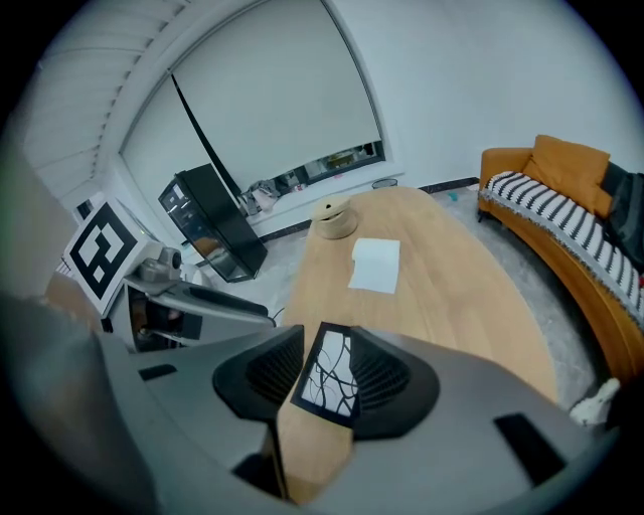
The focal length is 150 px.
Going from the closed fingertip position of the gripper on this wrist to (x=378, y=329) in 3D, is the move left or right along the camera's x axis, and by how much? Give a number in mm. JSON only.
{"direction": "right", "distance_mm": 96}

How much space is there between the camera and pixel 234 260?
1224 mm

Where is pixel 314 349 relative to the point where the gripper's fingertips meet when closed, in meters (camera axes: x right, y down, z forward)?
(-0.013, 0.109, 0.130)

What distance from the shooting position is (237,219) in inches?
49.72

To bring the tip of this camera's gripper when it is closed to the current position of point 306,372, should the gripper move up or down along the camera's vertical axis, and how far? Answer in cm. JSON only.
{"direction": "down", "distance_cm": 13.8}

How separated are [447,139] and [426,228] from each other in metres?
1.328

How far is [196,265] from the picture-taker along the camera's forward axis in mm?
2180

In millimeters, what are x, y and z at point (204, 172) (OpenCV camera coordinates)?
(-970, -666, 930)

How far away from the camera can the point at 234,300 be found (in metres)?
0.157

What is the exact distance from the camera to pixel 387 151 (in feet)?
3.842

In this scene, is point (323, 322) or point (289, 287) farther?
point (289, 287)

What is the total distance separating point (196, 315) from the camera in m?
0.083

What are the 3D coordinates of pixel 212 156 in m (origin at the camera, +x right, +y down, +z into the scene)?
(-1.293, -1.135, 1.307)

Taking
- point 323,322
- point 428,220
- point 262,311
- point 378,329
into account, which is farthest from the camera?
point 428,220

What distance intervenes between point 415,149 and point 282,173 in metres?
1.295

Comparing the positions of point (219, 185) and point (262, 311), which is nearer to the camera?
point (262, 311)

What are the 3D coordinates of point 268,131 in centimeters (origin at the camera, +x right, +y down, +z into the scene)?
(-55.4, -119.4, 116.0)

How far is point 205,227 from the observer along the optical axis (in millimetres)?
1030

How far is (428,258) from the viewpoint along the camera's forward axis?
0.969 feet

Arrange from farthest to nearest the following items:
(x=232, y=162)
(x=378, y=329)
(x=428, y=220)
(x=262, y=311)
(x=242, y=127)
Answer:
(x=232, y=162), (x=242, y=127), (x=428, y=220), (x=378, y=329), (x=262, y=311)

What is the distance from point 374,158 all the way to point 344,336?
170.1cm

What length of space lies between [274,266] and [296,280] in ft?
3.350

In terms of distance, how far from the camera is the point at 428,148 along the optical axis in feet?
3.264

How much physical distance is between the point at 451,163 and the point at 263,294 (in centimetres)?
200.6

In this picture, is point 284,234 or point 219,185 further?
point 284,234

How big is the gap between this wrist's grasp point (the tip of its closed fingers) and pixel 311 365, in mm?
171

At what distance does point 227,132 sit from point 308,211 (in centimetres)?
124.1
